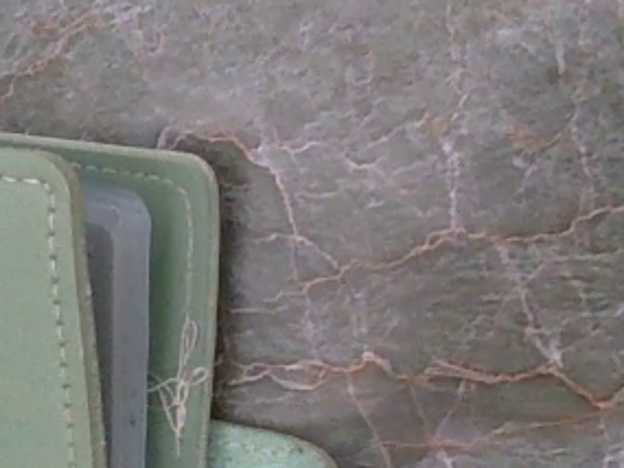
Query: How far off is the surface at (x=244, y=241) from the surface at (x=338, y=289)? Answer in a sentence.
Result: The 3D distance between the surface at (x=338, y=289) and the surface at (x=244, y=241) comes to 0.6 inches.
Query: Tell me the distance from the viewpoint to the surface at (x=421, y=370). Answer in a sentence.
Result: Seen from the camera, the surface at (x=421, y=370) lies at a depth of 4.8 inches.
Query: From the camera, how far is the surface at (x=517, y=110)? Answer in a sentence.
Result: The surface at (x=517, y=110) lies at roughly 4.4 inches from the camera.
Query: Tell me if the surface at (x=244, y=241) is beyond 7.7 inches from the camera. (Y/N)
Result: N
Query: Is the surface at (x=603, y=278) nearer than 2.4 inches to the camera or not? (Y/N)
Result: N
Query: What is the depth value of the surface at (x=408, y=226)? Answer in a sentence.
Result: Measured from the camera, the surface at (x=408, y=226) is 4.7 inches away.
Query: Let me check the distance from the surface at (x=603, y=278) to the surface at (x=517, y=110). Answer in a sentence.
Result: A string stretched from the surface at (x=603, y=278) to the surface at (x=517, y=110) would measure 1.0 inches.
